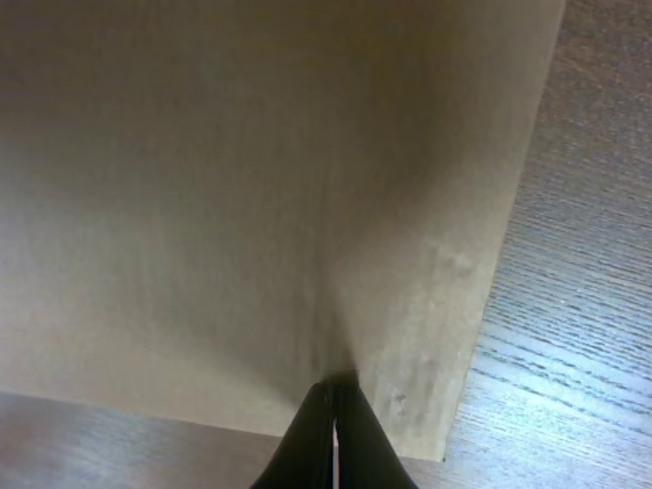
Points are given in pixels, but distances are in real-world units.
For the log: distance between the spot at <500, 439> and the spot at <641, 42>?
18 cm
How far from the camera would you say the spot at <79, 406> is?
28 cm
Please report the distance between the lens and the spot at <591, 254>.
17 cm
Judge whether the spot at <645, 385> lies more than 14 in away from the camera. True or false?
False
